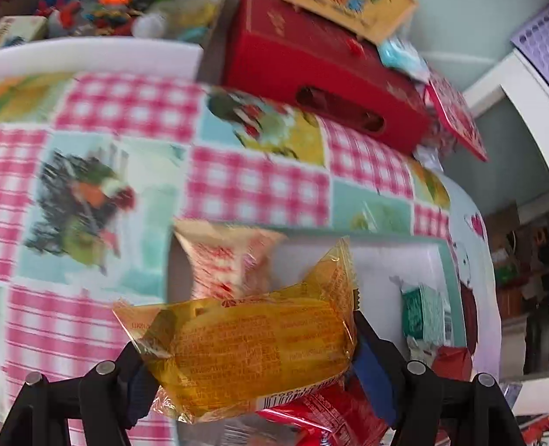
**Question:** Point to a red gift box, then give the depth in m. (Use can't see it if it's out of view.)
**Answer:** column 320, row 72, 0.30 m

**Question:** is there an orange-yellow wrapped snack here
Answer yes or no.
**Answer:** yes

